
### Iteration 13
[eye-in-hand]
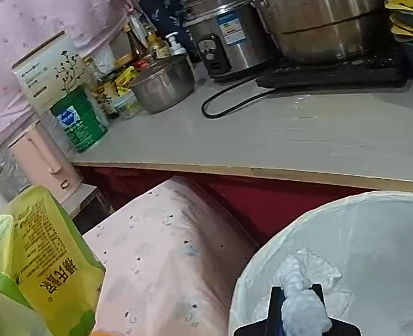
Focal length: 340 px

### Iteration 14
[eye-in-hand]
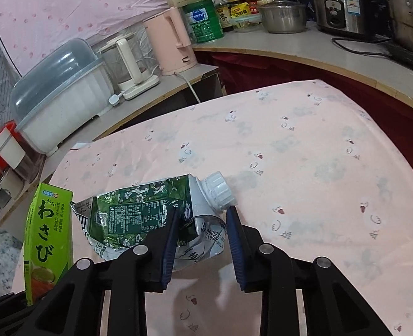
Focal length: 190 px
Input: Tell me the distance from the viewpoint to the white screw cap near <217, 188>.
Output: Maybe 11.9 centimetres.
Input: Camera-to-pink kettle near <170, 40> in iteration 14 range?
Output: 55.3 centimetres from the camera.
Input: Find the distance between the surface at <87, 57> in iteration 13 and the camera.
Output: Close to 124.6 centimetres.
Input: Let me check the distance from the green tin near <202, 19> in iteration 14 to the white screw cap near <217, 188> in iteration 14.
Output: My estimate is 74.9 centimetres.
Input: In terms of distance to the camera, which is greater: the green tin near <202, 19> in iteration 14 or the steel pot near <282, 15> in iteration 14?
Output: The green tin is farther.
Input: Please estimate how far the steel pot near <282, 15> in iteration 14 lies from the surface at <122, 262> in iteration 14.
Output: Just about 74.7 centimetres.
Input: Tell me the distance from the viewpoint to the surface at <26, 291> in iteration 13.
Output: About 17.3 centimetres.
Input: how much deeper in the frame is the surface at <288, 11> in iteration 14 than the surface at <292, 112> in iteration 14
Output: Just about 18.8 centimetres.
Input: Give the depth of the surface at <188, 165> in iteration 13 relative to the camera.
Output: It's 56.0 centimetres away.
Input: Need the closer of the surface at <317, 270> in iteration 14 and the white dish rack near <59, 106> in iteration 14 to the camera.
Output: That would be the surface at <317, 270> in iteration 14.
